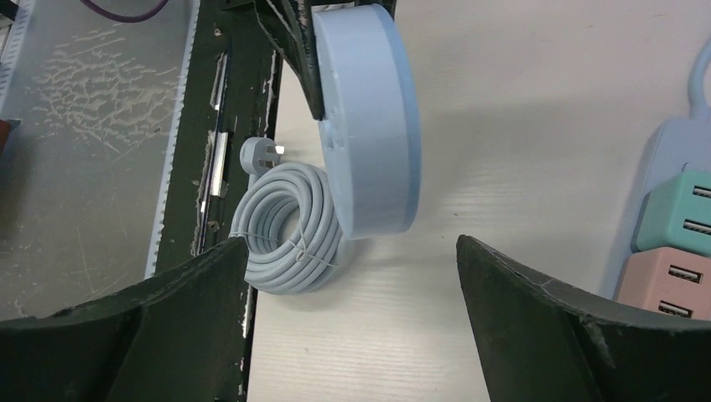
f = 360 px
What's the sideways direction that gets the gripper in line with the teal plug? -> right
Moving the disc toward the teal plug: up or down, as seen in the picture? -> down
In terms of the image's left and right, which way does the teal plug go to reach the disc? -> left
